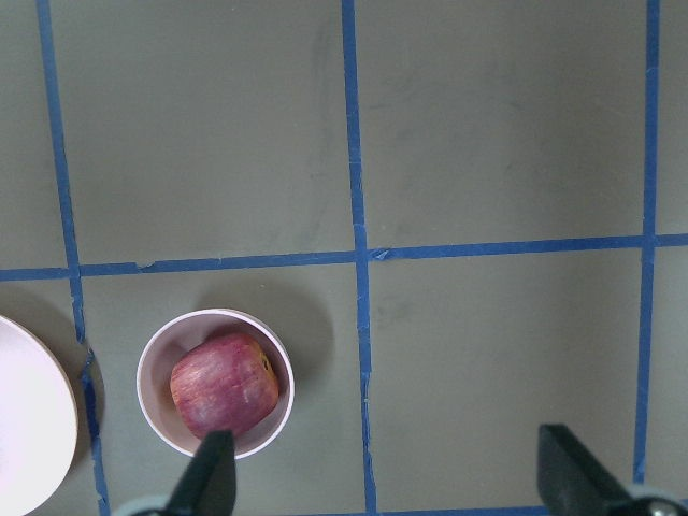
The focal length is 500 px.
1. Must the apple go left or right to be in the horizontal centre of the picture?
right
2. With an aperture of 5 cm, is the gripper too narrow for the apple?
Yes
